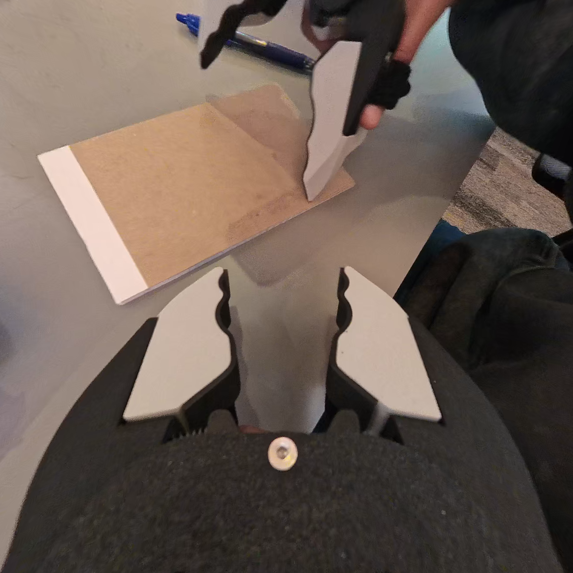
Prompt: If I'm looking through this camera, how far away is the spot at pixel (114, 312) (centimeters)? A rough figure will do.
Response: Estimated at 16 centimeters.

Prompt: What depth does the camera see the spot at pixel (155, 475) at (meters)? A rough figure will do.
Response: 0.05 meters.

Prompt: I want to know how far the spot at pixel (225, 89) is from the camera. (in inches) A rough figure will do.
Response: It's roughly 9 inches from the lens.

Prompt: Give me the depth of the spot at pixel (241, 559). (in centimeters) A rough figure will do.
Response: Looks like 4 centimeters.

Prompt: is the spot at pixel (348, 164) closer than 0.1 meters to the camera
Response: Nope.

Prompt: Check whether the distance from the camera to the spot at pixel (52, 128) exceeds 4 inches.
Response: Yep.

